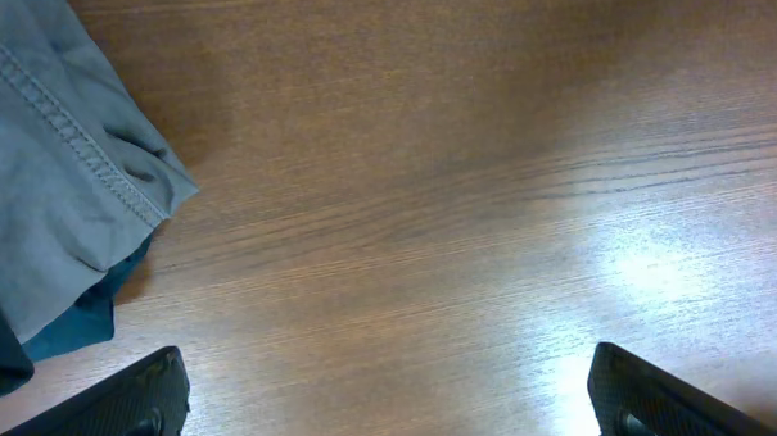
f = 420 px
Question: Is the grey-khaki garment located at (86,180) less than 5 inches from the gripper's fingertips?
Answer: No

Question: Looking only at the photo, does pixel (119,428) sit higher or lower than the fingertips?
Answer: Lower

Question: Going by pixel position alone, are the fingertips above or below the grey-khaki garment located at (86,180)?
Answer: Below

